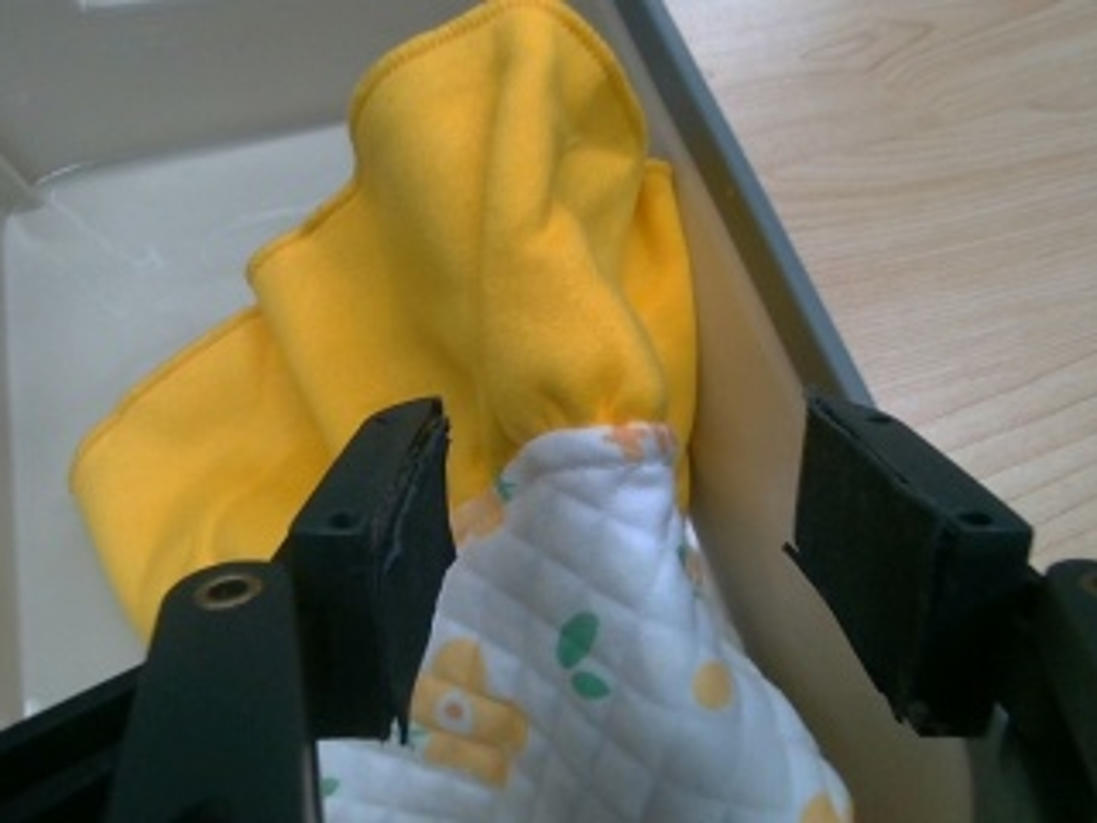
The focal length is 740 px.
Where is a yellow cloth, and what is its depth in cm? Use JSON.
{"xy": [481, 282], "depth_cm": 12.2}
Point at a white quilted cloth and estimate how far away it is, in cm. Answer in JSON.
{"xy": [601, 714], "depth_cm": 11.7}
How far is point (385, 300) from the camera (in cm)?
15.9
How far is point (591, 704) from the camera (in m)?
0.118
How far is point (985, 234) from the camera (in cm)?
25.5
